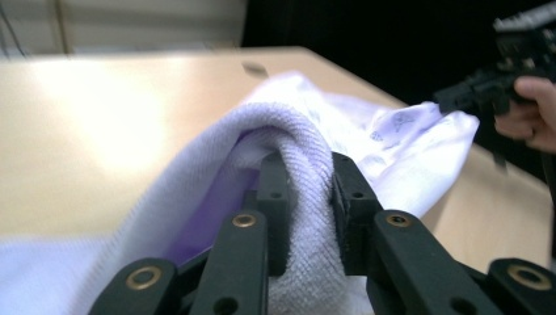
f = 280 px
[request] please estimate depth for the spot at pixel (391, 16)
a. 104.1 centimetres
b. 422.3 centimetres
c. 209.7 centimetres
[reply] a
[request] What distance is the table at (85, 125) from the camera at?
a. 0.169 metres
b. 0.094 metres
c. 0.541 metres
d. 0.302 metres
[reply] d
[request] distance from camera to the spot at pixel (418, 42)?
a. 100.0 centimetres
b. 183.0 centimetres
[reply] a
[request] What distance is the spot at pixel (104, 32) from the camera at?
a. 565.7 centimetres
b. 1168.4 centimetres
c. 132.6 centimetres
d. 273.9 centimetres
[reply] c
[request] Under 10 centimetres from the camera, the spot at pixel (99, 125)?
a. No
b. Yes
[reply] a
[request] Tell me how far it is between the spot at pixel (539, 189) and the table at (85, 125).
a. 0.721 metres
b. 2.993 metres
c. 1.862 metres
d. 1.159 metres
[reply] a
